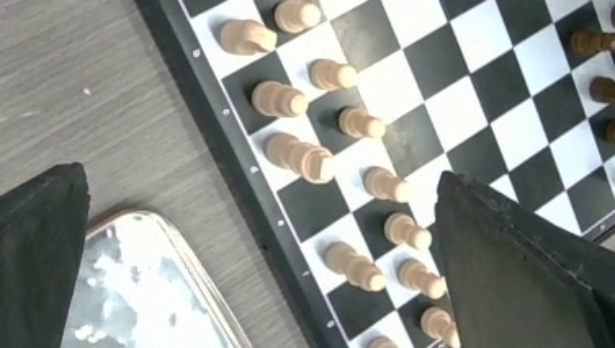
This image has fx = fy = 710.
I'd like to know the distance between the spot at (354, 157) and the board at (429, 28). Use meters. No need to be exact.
Approximately 0.08 meters.
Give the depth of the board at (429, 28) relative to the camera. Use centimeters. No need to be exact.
Approximately 37 centimeters.
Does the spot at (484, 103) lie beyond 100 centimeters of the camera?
No.
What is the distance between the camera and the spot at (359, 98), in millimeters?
Approximately 365 millimeters.
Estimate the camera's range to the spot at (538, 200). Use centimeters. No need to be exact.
Approximately 42 centimeters.
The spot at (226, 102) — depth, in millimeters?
Approximately 337 millimeters.
